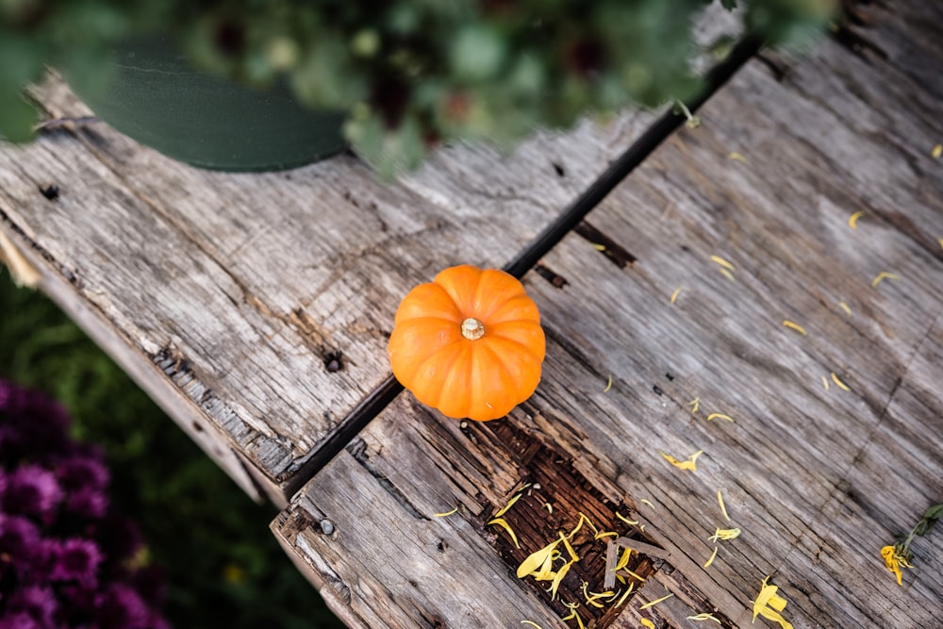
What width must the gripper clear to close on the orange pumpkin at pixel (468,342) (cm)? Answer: Approx. 7.9 cm.
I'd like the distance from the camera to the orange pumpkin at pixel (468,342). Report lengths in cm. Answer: Approx. 49.4 cm.
